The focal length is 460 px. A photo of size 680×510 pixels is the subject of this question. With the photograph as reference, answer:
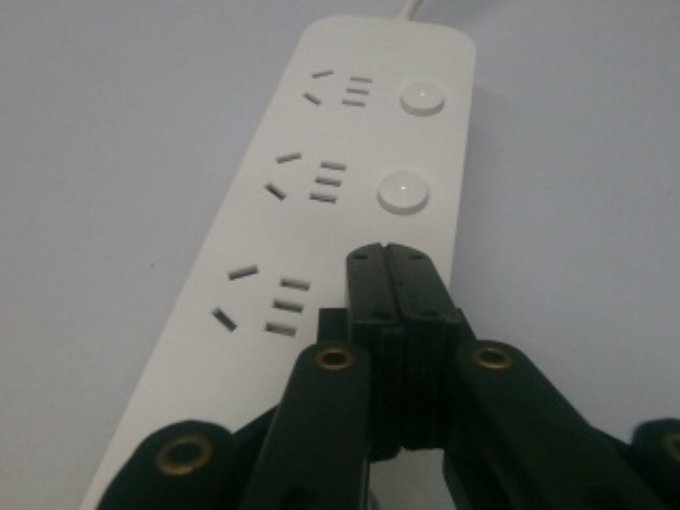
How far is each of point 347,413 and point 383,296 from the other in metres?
0.027

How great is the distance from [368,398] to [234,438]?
0.019m

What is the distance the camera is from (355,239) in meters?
0.126

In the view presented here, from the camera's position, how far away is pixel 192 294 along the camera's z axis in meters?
0.117

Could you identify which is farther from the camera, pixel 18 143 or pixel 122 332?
pixel 18 143

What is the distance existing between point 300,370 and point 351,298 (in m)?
0.018

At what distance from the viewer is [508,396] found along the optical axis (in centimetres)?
6.4

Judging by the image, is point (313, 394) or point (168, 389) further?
point (168, 389)

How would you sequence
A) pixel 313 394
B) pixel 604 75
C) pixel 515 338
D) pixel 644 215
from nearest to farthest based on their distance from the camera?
1. pixel 313 394
2. pixel 515 338
3. pixel 644 215
4. pixel 604 75

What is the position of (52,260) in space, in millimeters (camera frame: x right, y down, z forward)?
(-102, 2, 160)

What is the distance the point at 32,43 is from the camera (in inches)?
9.12

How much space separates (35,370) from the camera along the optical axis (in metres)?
0.139

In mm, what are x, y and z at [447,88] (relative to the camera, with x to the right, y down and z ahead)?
(37, -58, 161)

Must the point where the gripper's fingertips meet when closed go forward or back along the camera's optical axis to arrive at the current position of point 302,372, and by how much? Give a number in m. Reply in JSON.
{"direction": "back", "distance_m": 0.044}

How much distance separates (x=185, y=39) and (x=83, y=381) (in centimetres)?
17.5

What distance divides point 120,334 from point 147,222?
0.045 meters

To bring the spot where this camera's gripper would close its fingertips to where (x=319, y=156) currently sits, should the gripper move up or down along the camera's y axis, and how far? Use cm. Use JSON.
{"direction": "up", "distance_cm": 3.9}

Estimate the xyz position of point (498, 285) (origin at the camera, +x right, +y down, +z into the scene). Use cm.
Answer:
(5.3, 1.0, 15.5)

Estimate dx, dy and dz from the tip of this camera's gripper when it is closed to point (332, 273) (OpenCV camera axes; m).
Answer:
(-0.009, -0.004, 0.008)

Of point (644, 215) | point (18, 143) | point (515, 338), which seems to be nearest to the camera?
point (515, 338)

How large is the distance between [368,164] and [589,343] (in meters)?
0.088

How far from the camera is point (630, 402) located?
0.134 metres

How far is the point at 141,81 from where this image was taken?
0.703 ft

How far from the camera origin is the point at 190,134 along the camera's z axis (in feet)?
0.639

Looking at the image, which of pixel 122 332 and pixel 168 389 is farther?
pixel 122 332

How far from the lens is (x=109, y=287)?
155mm

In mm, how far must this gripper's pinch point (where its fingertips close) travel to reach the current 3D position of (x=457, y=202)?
41
